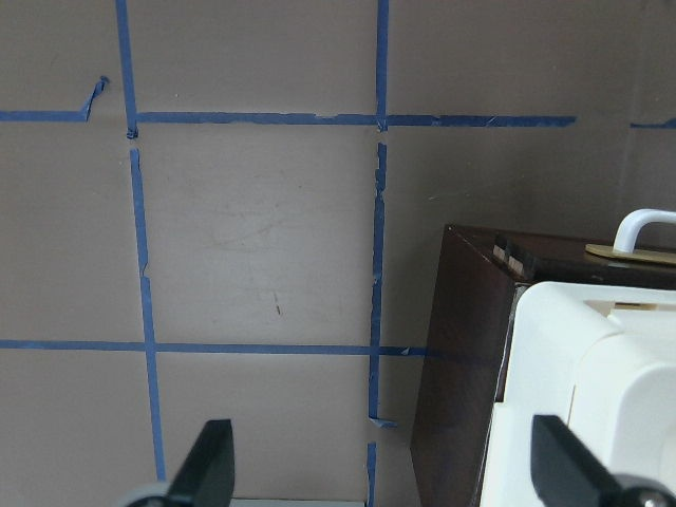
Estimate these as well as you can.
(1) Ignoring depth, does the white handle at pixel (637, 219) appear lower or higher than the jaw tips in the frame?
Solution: The white handle at pixel (637, 219) is higher in the frame.
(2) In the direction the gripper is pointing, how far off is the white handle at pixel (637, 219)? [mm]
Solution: Something like 192 mm.
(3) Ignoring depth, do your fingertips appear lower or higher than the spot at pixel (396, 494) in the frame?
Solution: In the frame, the fingertips appear higher than the spot at pixel (396, 494).
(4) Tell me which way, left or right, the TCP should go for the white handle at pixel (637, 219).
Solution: The answer is right.
